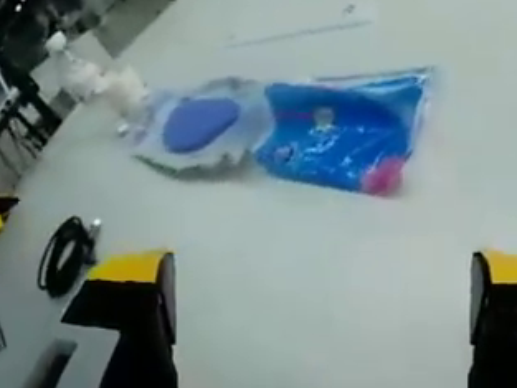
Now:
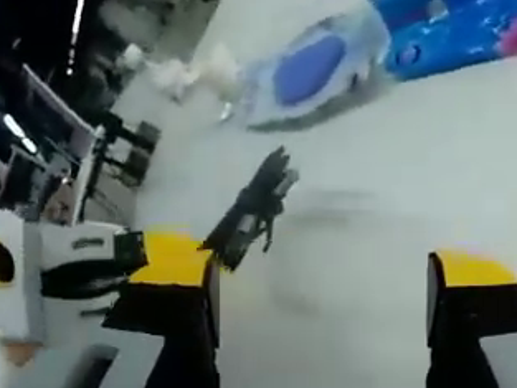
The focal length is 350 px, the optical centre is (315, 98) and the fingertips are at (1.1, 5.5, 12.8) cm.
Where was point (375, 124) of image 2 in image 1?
[232, 207]
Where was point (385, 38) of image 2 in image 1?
[268, 128]
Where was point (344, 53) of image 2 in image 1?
[234, 122]
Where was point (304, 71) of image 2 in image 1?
[194, 124]
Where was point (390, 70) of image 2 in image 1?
[261, 162]
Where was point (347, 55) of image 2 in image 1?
[236, 125]
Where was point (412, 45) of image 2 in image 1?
[289, 145]
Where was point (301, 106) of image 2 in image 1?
[180, 158]
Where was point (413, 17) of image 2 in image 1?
[300, 118]
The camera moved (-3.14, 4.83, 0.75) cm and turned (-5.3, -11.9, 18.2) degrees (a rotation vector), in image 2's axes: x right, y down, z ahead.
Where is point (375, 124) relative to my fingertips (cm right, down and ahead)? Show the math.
Match in image 1: (232, 207)
Lens distortion: too large to triangulate
Depth ≈ 26.6 cm
Right of the camera = (x - centre x) × depth / focal length = (375 - 315) × 26.6 / 350 = 4.6 cm
Down from the camera = (y - centre y) × depth / focal length = (124 - 98) × 26.6 / 350 = 2.0 cm
Offset = (right, down, depth) - fingertips = (4.6, 2.0, 26.6) - (1.1, 5.5, 12.8) = (3.5, -3.5, 13.8) cm
Between the fingers? no
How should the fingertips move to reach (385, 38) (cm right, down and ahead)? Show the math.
Match in image 1: (268, 128)
Lens distortion: small
Without the rotation = (268, 128) rotated by (5.3, 11.9, -18.2) degrees = (346, 98)
Parallax in y = 98 - 38 = 60 px
Pixels from centre = 98 - 98 = 0 px
Depth = (focal length × move down - pixels from centre × move ahead) / parallax = (350 × 4.83 - 0 × 0.75) / 60 = (1690.5 - 0) / 60 = 1690.5 / 60 = 28.2 cm
Right of the camera ≈ 5.8 cm
Down from the camera ≈ -4.9 cm
Offset = (right, down, depth) - fingertips = (5.8, -4.9, 28.2) - (1.1, 5.5, 12.8) = (4.7, -10.4, 15.4) cm
Between the fingers? no
